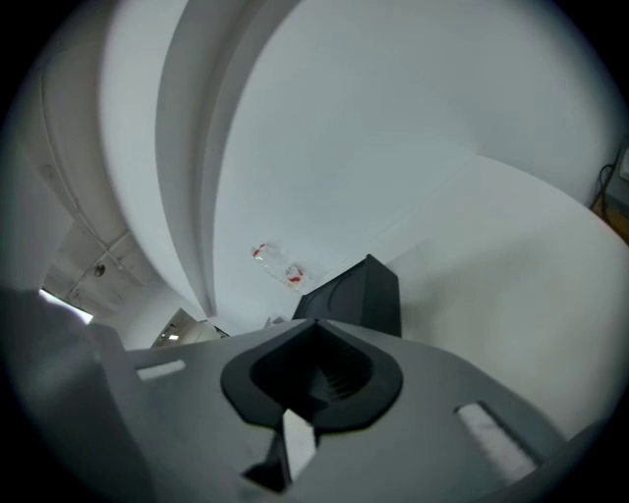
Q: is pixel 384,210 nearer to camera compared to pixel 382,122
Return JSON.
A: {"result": false}
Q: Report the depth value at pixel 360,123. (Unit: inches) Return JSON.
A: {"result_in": 10.2}
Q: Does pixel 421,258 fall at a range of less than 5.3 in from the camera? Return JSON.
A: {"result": false}
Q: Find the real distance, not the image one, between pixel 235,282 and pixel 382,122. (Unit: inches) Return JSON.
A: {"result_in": 45.7}
